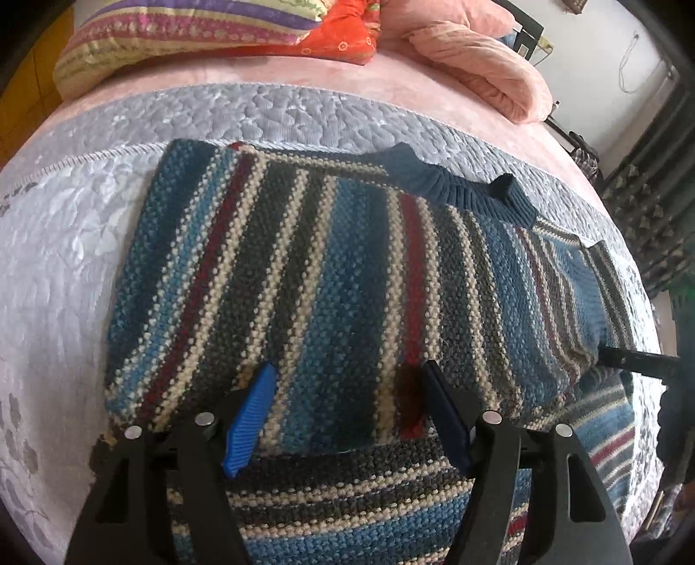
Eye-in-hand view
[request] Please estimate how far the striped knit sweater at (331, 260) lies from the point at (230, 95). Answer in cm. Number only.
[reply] 25
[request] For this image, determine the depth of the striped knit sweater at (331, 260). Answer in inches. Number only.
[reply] 5
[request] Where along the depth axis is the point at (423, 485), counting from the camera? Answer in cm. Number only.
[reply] 10
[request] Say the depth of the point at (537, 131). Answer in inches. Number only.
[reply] 22
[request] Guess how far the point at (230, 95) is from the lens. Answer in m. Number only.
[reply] 0.21
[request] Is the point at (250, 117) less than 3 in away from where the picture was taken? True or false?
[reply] false
